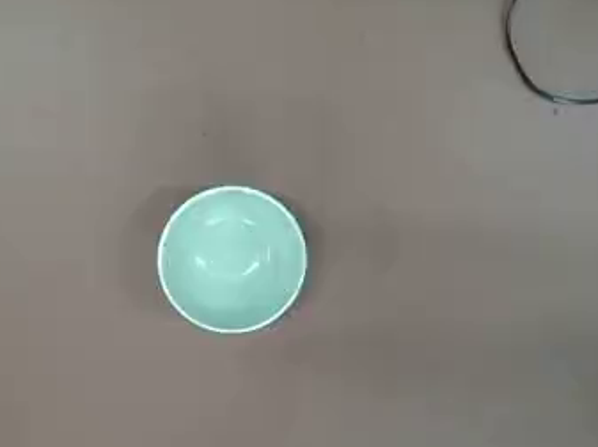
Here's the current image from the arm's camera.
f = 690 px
the small pale green bowl located at (231, 245) width (real) = 121mm
the small pale green bowl located at (231, 245) range from camera = 595mm
